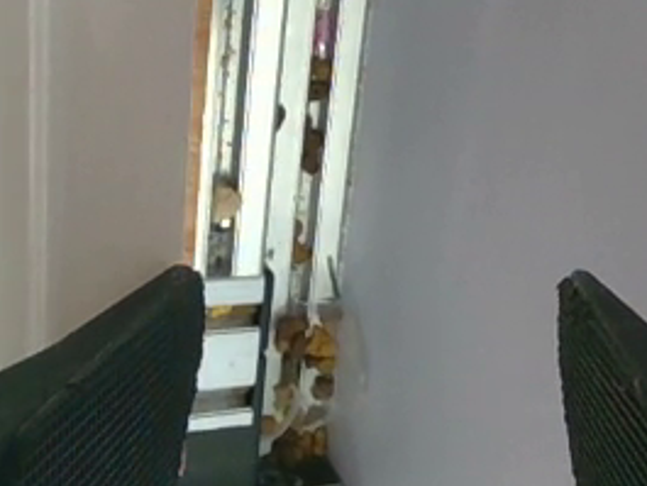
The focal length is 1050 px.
> How much distance separates the camera from pixel 609,357? Reply in plain English.
About 10.8 centimeters.
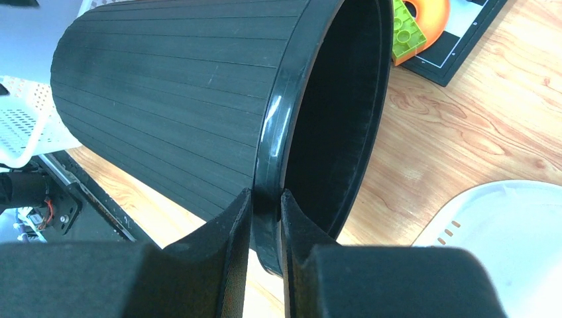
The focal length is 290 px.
> How much distance separates the camera from pixel 34,169? Reply in plain English.
About 52.2 centimeters.
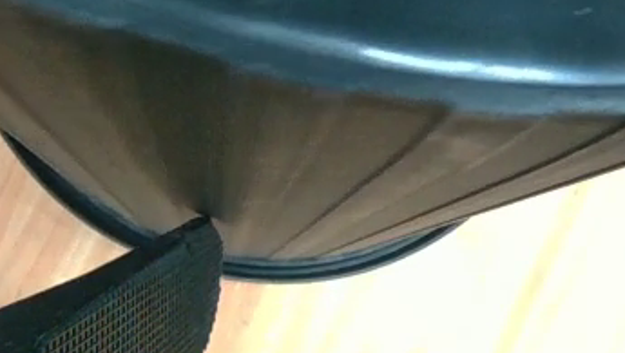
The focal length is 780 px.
> How much distance separates the camera from pixel 162,317? Reply in plain English.
About 12.8 centimeters.
